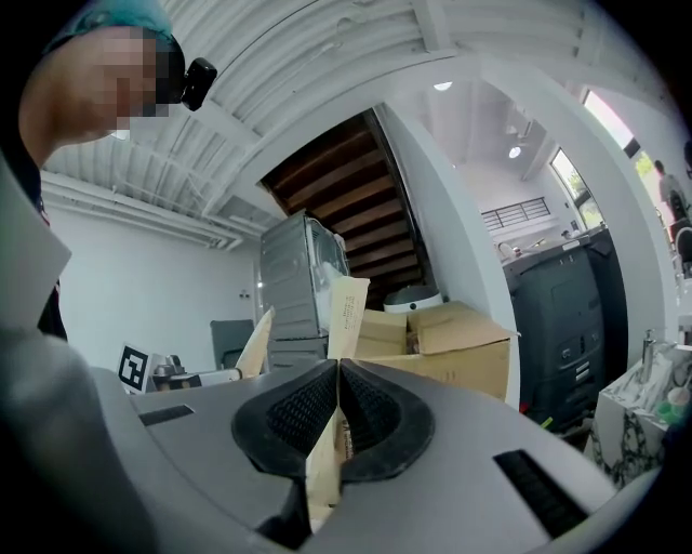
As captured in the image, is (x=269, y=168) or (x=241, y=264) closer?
(x=269, y=168)

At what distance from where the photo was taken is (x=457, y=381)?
12.97 inches

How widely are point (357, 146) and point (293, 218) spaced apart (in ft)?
3.022

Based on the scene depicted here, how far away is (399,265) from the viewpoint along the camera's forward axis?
2.126 metres

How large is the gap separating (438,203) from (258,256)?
2.841 meters

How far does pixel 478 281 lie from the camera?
0.559m

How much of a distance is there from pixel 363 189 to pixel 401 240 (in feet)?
2.586

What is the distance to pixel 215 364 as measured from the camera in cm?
153.3

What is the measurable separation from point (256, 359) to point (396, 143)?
73.00 inches

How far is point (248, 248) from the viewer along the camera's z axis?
2.582 m

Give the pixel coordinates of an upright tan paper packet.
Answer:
(346, 306)

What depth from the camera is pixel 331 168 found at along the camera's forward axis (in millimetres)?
1446

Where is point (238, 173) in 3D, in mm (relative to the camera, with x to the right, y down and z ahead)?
(-985, -962, 1208)

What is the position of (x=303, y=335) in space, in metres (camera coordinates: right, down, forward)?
(-0.242, 0.343, 0.909)

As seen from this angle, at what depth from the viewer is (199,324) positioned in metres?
1.632

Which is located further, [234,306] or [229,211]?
[234,306]

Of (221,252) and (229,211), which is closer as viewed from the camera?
(229,211)

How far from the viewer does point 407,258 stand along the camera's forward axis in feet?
6.855
